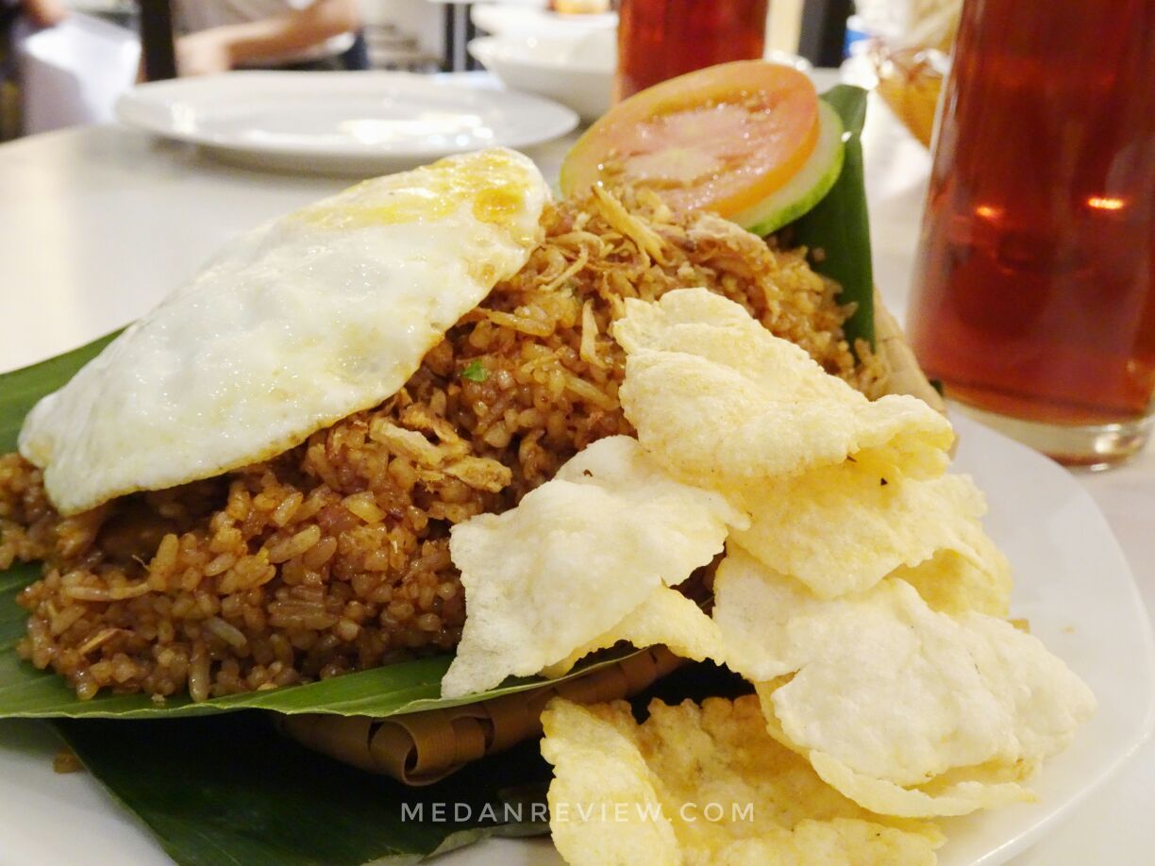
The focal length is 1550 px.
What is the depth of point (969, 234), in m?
0.426
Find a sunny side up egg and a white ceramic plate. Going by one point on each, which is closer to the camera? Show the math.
Sunny side up egg: at (288, 328), depth ≈ 31.9 cm
White ceramic plate: at (339, 117), depth ≈ 69.3 cm
Comparison: 31.9 < 69.3
Closer: sunny side up egg
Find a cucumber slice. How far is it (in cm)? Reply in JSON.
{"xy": [800, 181], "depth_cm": 40.5}
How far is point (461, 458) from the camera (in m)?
0.324
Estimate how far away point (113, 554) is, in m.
0.329
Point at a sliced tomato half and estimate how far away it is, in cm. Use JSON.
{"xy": [702, 139], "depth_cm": 41.7}
